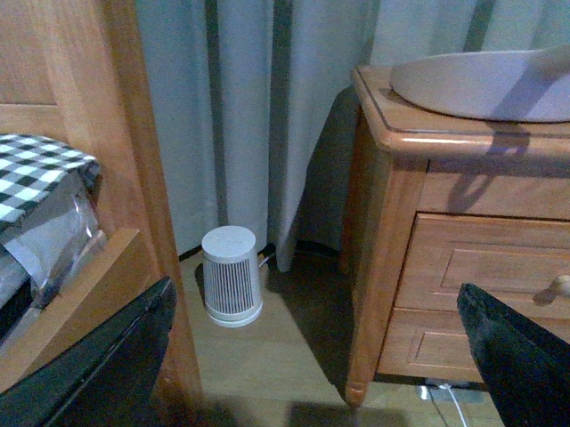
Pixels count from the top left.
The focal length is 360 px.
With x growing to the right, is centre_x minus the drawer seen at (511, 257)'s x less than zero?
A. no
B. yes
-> B
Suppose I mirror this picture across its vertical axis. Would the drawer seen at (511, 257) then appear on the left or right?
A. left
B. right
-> A
